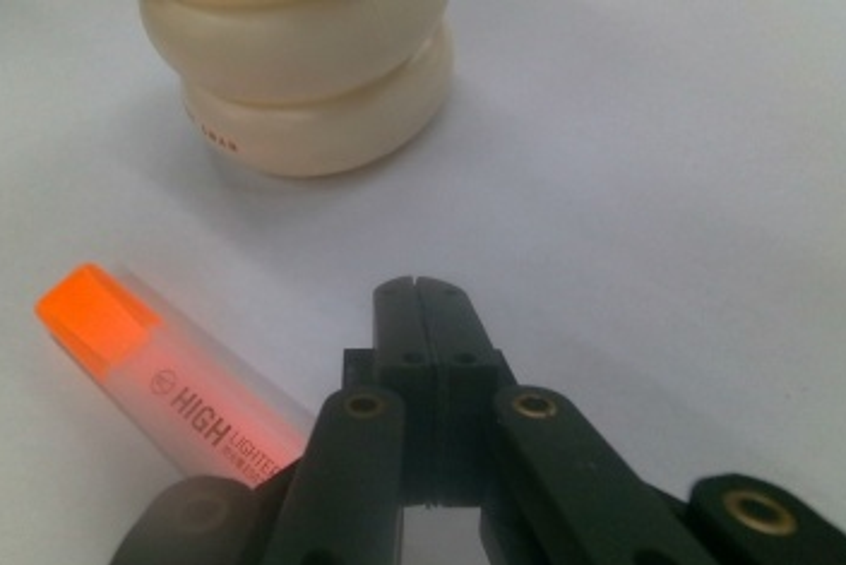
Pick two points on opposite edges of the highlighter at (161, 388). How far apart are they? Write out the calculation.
Real span ≈ 3.3 cm
Endpoints: (134, 423), (202, 336)
Apparent span = √((202 − 134)² + (423 − 336)²) = 110 px
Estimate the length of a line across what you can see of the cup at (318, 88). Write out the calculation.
Real span ≈ 9.1 cm
Endpoints: (183, 88), (448, 88)
Apparent span = 448 − 183 = 265 px
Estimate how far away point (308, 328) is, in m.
0.159
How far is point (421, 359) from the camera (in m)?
0.079
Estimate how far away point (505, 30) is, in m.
0.224
